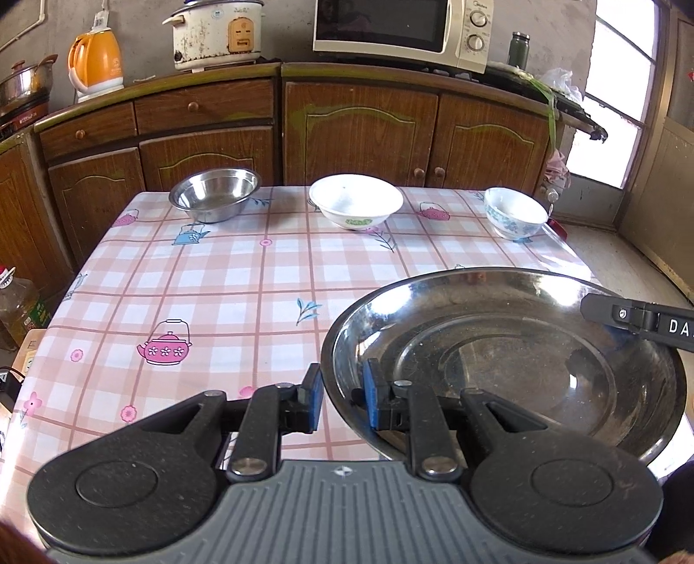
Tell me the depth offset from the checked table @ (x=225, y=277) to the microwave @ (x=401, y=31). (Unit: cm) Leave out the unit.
18.5
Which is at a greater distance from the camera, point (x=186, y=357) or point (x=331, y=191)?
point (x=331, y=191)
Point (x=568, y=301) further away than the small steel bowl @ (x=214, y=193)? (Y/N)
N.
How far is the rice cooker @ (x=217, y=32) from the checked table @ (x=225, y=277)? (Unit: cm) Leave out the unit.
73.0
